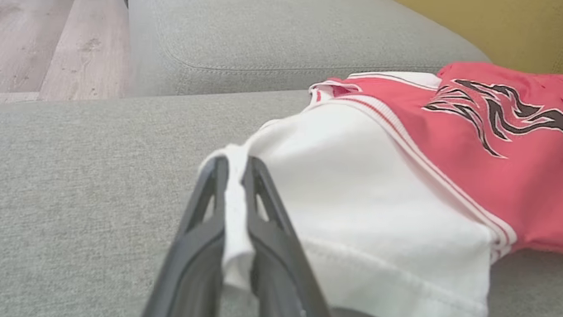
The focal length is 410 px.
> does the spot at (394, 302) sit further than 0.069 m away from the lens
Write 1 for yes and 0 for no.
1
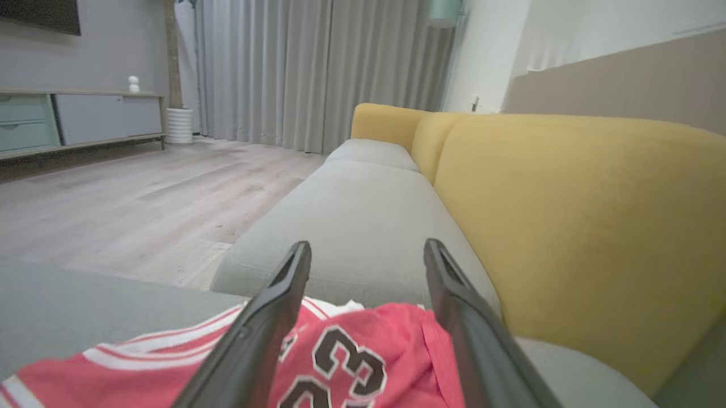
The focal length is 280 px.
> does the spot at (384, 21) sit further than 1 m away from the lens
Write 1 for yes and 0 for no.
1
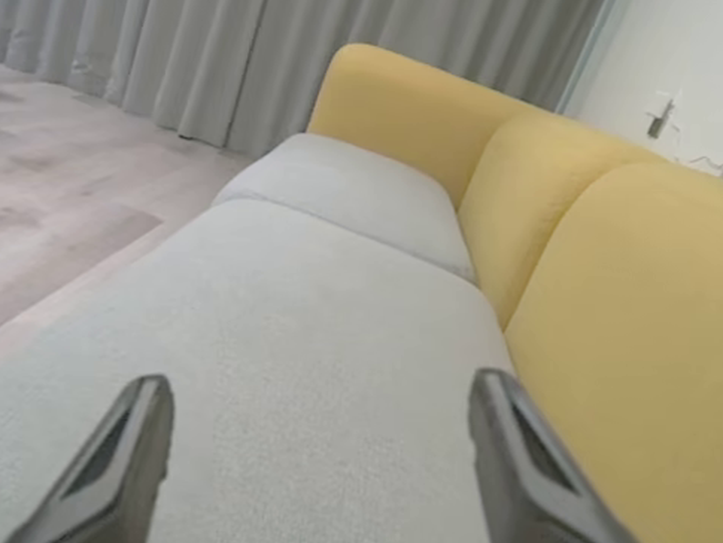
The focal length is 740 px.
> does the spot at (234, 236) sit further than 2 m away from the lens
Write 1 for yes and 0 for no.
0
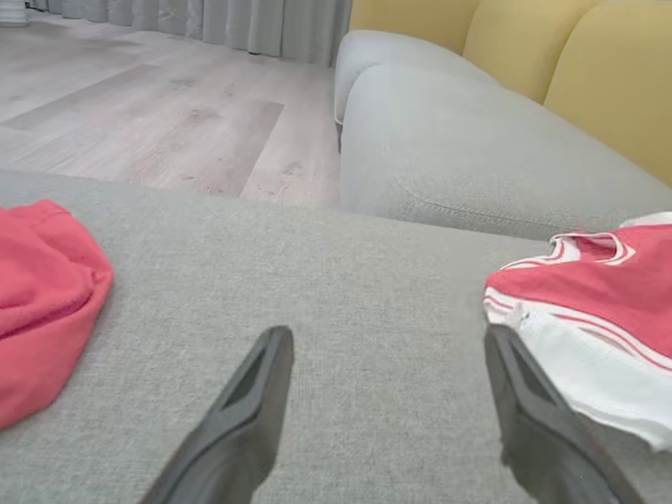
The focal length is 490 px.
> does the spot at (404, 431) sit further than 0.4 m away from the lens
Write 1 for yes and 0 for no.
0
